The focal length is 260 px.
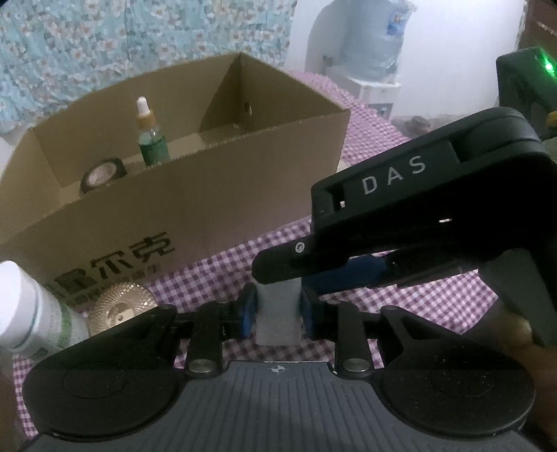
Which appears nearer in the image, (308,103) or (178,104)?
(308,103)

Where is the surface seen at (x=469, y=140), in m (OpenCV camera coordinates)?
(0.056, -0.026, 0.060)

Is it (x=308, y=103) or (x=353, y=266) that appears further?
(x=308, y=103)

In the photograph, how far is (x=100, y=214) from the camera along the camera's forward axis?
0.131 meters

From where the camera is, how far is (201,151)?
0.141m

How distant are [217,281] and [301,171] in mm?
113

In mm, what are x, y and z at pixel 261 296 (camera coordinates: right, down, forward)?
(-10, 33, 124)

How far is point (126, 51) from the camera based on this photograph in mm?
607

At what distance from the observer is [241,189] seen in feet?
0.600

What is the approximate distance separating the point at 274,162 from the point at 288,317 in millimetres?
106

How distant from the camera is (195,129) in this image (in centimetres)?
33.5

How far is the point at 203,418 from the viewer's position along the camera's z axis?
4.2 cm

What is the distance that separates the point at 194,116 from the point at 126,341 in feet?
1.063

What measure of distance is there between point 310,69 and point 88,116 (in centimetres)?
98.5

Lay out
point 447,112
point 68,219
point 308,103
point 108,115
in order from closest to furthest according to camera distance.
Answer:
point 68,219 → point 308,103 → point 108,115 → point 447,112

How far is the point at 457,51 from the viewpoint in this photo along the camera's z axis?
1.076 meters

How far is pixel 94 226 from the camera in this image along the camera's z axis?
0.437ft

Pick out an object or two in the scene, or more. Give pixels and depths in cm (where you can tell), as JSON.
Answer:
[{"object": "gold disc", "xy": [122, 306], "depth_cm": 14.8}, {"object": "upright dropper bottle", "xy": [151, 139], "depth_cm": 24.3}, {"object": "white bottle", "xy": [31, 313]}, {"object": "cardboard box", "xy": [209, 202], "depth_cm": 17.5}, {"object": "tape roll", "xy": [103, 174], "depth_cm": 26.3}, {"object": "white charger block", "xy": [277, 315], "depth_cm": 12.6}]
